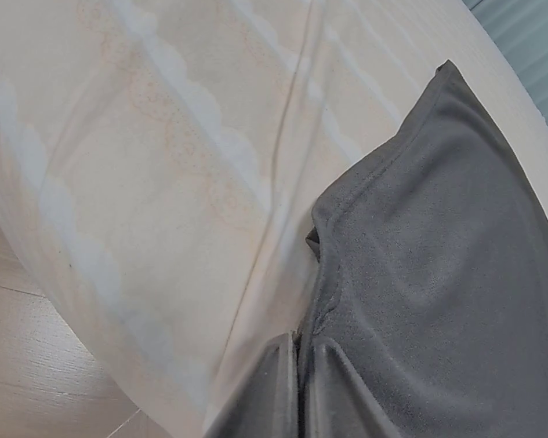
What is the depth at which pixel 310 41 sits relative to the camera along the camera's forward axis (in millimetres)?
191

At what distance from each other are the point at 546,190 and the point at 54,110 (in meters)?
0.702

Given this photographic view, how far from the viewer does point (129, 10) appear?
0.127 m

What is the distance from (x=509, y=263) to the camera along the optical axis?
0.698 feet

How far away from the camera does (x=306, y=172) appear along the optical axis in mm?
153

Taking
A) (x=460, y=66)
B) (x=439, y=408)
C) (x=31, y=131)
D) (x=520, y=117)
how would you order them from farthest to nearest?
(x=520, y=117) > (x=460, y=66) > (x=439, y=408) > (x=31, y=131)

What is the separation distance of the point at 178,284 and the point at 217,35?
134 millimetres

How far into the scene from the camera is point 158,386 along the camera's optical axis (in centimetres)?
11.2

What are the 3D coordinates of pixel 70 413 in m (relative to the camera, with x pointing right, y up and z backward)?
(-0.313, -0.302, -0.374)

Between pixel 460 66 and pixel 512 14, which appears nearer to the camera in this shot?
pixel 460 66

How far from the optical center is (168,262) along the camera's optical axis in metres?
0.112

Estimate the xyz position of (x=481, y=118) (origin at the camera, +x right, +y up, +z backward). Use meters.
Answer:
(0.220, 0.104, -0.266)

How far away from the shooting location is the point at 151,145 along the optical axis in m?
0.119

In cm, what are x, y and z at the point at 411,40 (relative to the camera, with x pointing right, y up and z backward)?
(16.5, 21.5, -30.3)

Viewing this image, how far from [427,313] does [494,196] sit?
16.0cm

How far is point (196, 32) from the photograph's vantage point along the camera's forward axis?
0.145 m

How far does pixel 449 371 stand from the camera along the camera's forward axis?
0.148 metres

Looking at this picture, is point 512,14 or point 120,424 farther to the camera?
point 512,14

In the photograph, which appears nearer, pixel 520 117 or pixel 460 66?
pixel 460 66

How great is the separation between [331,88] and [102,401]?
527 mm

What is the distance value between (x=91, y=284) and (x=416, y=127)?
0.760 ft

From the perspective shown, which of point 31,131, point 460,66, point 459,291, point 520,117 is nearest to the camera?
point 31,131

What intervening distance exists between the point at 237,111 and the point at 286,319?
10.0 centimetres
